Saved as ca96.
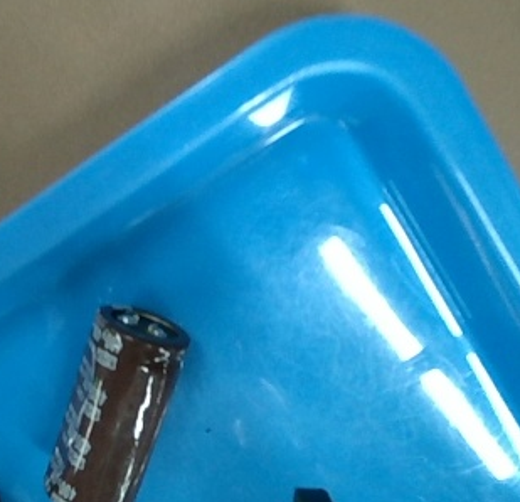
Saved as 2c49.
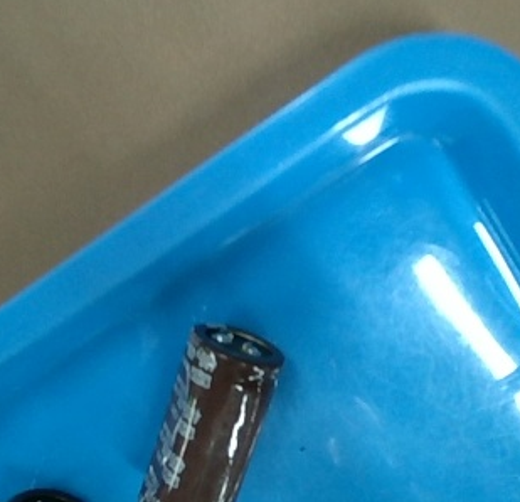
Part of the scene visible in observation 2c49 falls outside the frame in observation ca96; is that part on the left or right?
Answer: Left.
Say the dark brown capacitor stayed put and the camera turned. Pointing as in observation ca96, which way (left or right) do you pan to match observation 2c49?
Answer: Left.
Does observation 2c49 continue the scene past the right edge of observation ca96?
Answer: No.
